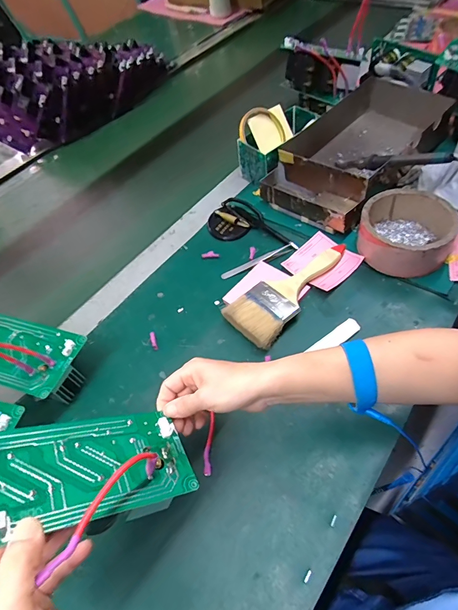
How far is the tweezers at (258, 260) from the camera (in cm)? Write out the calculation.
Edges: (221, 278), (295, 244)
True size across the view ~ 11.9 cm
Apparent size = sqrt((295 - 221)**2 + (278 - 244)**2) = 81 px
Focal length ~ 350 px
Depth = focal length * true size / apparent size = 350 * 11.9 / 81 = 51.4 cm
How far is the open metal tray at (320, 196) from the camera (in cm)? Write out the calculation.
Edges: (261, 179), (360, 215)
True size across the view ~ 15.9 cm
Apparent size = sqrt((360 - 261)**2 + (215 - 179)**2) = 105 px
Depth = focal length * true size / apparent size = 350 * 15.9 / 105 = 53.0 cm
